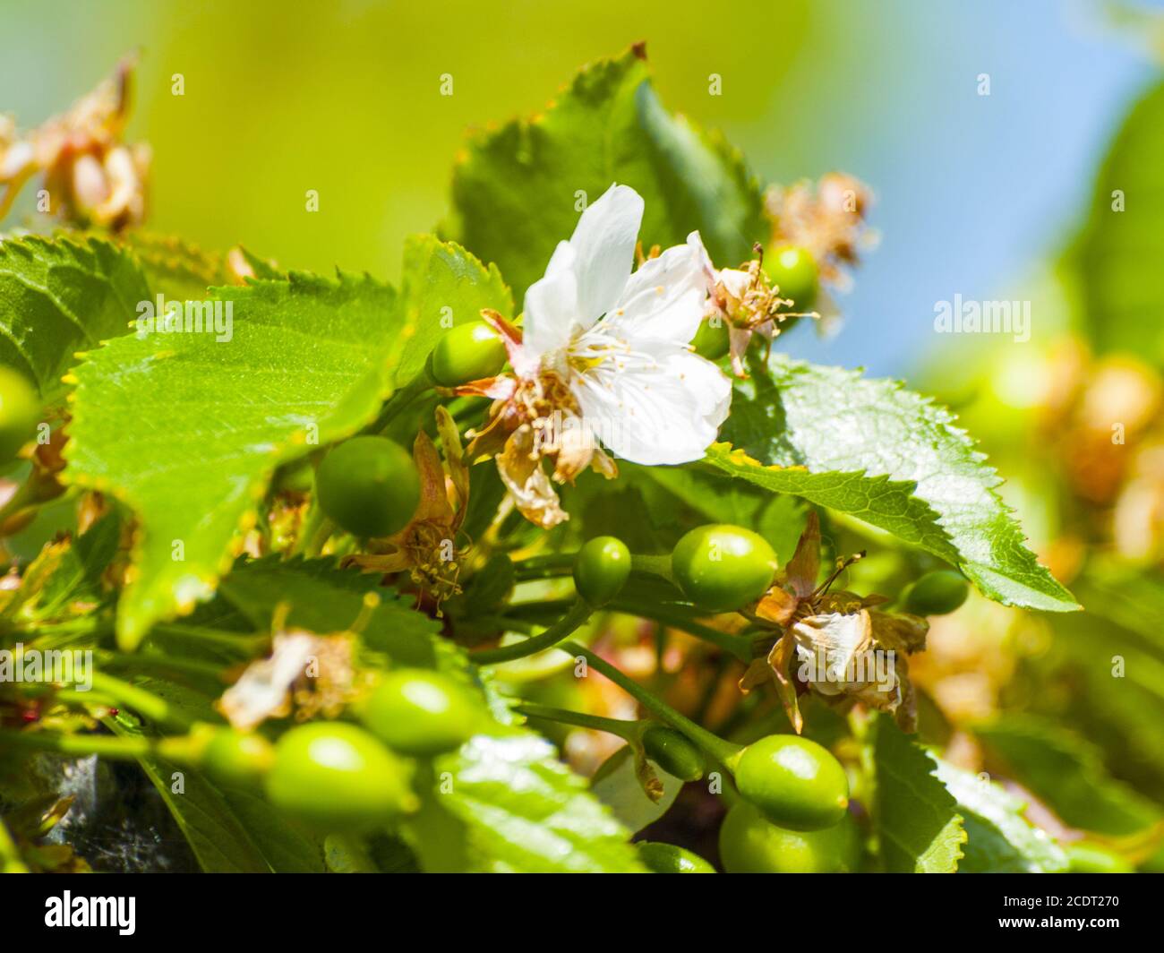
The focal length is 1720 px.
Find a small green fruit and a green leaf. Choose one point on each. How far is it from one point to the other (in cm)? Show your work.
Small green fruit: pixel (786, 845), depth ≈ 17.2 cm
Green leaf: pixel (244, 410), depth ≈ 15.2 cm
Offset across the image ≈ 6.6 cm
Depth offset = 17.2 - 15.2 = 2.0 cm
Total distance = √(offset across the image² + depth offset²) = √(6.6² + 2.0²) = 6.9 cm
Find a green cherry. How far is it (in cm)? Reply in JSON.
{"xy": [338, 778], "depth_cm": 13.0}
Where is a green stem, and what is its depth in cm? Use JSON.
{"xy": [651, 615], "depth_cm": 18.3}
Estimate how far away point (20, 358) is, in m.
0.169
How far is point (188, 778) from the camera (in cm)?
16.3
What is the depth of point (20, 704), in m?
0.150
